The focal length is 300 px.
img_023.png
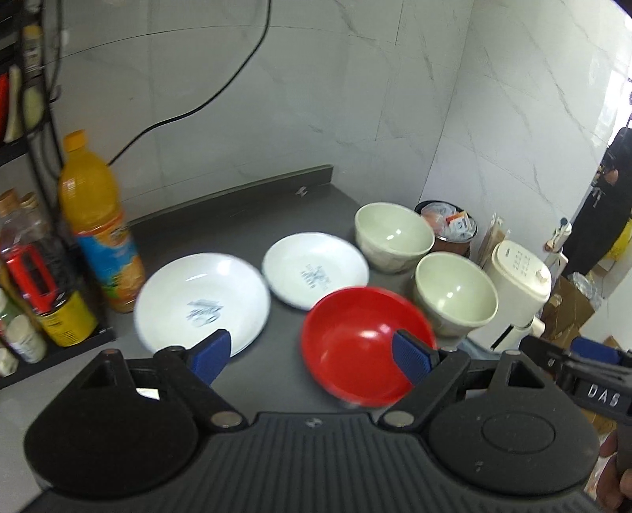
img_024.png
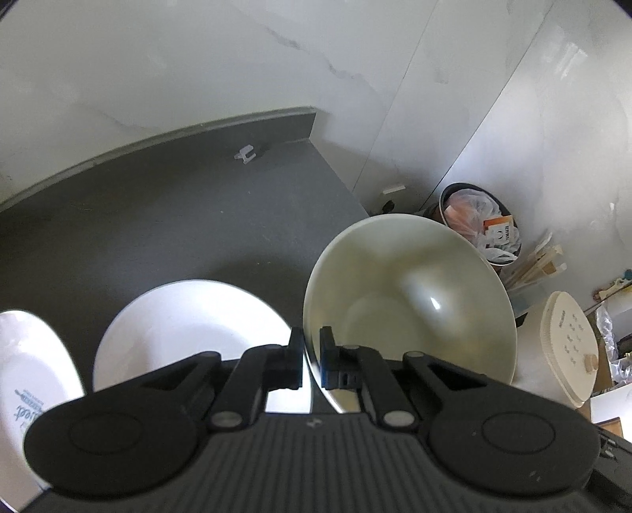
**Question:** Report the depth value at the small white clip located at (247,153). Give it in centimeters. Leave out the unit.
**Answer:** 35.4

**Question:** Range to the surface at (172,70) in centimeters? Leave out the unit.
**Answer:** 22.7

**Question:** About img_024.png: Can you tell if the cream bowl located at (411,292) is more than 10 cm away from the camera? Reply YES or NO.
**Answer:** YES

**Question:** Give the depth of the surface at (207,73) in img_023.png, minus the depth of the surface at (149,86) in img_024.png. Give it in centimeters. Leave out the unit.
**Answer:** 17.8

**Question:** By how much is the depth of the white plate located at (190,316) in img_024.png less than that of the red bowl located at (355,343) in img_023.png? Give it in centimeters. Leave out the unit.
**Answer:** 16.5

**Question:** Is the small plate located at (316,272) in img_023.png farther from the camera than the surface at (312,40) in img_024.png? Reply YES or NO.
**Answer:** YES

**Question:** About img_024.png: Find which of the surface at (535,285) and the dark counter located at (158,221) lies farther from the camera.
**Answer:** surface at (535,285)

